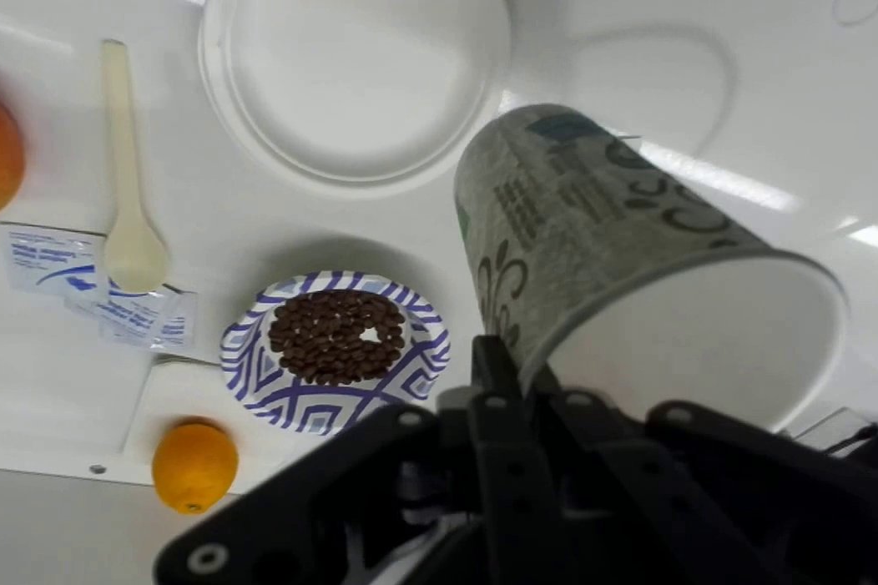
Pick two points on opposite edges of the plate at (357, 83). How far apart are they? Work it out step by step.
True size ≈ 14.2 cm
Edges: (209, 95), (490, 95)
Apparent size = 490 - 209 = 281 px
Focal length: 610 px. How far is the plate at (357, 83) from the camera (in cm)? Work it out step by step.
Depth = focal length · true size / apparent size = 610 · 14.2 / 281 = 30.8 cm
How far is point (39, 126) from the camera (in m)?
0.316
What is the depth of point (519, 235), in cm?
16.4
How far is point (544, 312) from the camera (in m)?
0.141
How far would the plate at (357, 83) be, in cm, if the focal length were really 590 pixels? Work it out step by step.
Depth = focal length · true size / apparent size = 590 · 14.2 / 281 = 29.8 cm
